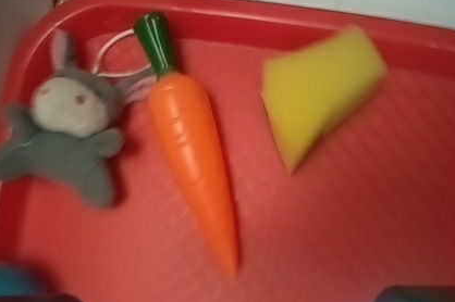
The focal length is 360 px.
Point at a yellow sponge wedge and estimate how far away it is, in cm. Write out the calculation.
Pixel: (317, 90)
Opposite edges: (270, 125), (365, 32)
Size in the image = sqrt((365 - 270)^2 + (125 - 32)^2) = 133 px
Real size: about 5.7 cm
Distance from the camera = focal length * real size / size in the image = 360 * 5.7 / 133 = 15.4 cm
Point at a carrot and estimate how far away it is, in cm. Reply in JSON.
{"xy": [196, 162], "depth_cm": 16.5}
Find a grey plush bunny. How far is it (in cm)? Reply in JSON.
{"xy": [64, 131], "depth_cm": 16.3}
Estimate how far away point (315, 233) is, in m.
0.172
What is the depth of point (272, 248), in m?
0.174
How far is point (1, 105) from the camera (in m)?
0.178
